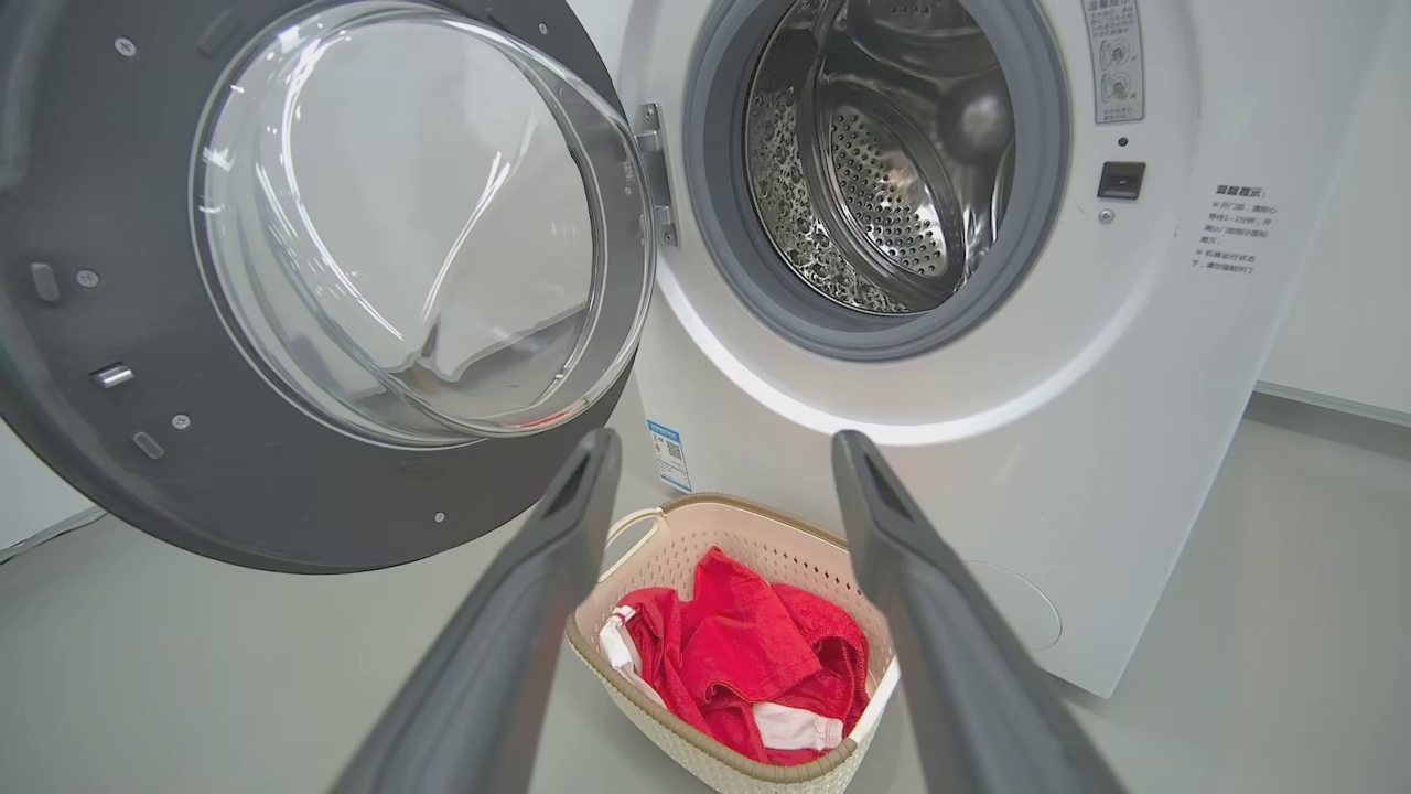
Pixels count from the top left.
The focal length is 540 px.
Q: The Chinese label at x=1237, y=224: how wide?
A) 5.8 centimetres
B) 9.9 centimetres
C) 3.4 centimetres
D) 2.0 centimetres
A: C)
